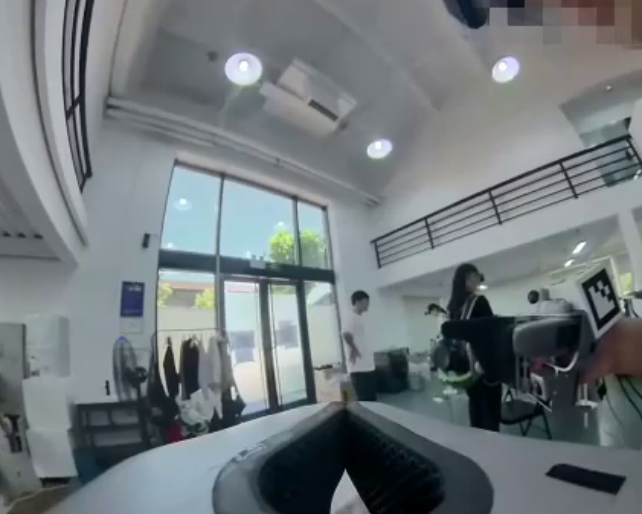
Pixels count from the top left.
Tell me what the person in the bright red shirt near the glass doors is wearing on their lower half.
The shirt is white, not red; dark shorts or trousers.
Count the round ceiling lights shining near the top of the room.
There are three round ceiling lights.
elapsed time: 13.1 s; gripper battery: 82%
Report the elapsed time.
13.1 s
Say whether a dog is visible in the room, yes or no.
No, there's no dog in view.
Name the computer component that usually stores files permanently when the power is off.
A storage drive, such as an SSD or hard disk.
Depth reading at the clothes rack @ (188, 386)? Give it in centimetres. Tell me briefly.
Estimated at 239 cm.
